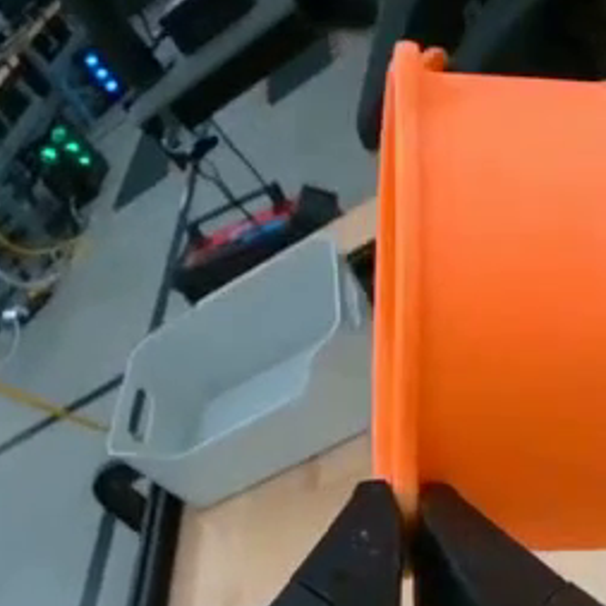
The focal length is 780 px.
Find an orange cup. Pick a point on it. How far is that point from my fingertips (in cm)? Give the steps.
Where the fingertips would meet: at (406, 531), depth: about 11.0 cm
Orange cup: at (576, 324), depth: about 10.0 cm
Ahead = object depth - fingertip depth = 10.0 - 11.0 = -1.0 cm
Right of the fingertips: about 2.1 cm
Down from the fingertips: about -2.8 cm
Straight-line distance = sqrt(ahead^2 + right^2 + down^2) = sqrt((-1.0)^2 + 2.1^2 + (-2.8)^2) = 3.6 cm
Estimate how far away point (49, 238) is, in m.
4.45
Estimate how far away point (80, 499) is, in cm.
246.2
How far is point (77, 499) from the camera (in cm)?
247.2
